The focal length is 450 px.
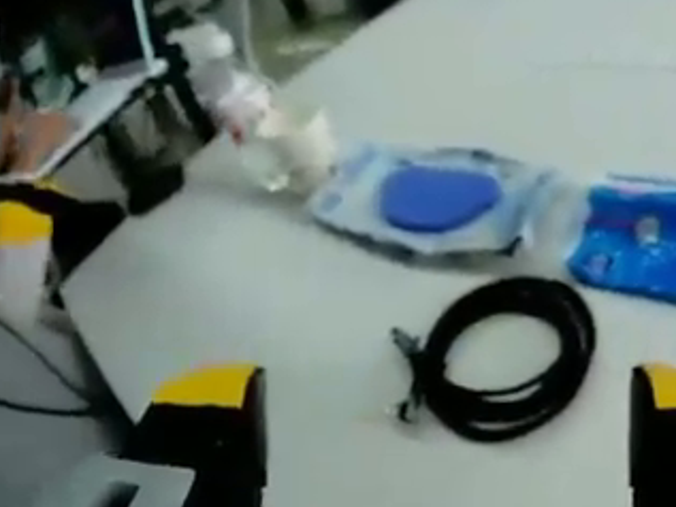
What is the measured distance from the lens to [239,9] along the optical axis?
1.42 m

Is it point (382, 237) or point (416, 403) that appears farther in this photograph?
point (382, 237)

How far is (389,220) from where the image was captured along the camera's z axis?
14.42 inches

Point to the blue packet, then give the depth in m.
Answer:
(674, 243), 0.228 m

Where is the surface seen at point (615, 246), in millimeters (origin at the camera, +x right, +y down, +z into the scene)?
(174, 1, 251)

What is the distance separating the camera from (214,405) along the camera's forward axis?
0.09 metres

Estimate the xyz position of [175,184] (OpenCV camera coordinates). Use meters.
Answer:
(-0.228, -0.087, 0.602)

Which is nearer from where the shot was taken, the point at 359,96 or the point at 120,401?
the point at 120,401

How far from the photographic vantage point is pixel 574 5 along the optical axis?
1.867 ft

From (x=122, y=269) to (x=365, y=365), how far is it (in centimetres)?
36.3

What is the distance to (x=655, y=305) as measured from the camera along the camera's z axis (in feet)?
0.73

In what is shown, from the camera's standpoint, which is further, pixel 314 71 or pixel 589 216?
pixel 314 71

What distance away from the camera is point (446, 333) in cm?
27.0

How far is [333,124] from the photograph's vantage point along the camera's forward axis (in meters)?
0.56

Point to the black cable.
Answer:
[510, 354]

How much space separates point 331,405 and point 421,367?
6.5 centimetres

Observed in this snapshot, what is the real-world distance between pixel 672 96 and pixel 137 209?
0.67m

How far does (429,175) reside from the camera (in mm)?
381

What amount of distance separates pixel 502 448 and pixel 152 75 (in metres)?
0.61
